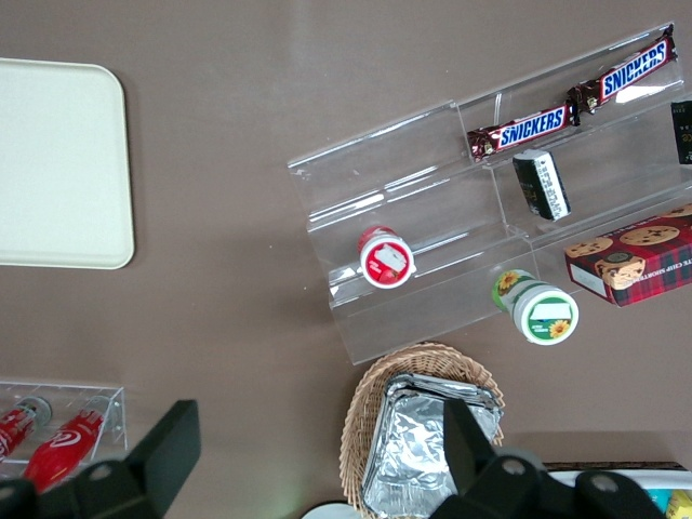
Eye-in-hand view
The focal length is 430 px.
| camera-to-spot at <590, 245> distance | 45.4 cm |
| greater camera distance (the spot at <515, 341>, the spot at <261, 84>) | the spot at <515, 341> |
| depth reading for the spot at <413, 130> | 55.2 cm |
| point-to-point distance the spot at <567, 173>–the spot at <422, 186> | 19.2 cm |
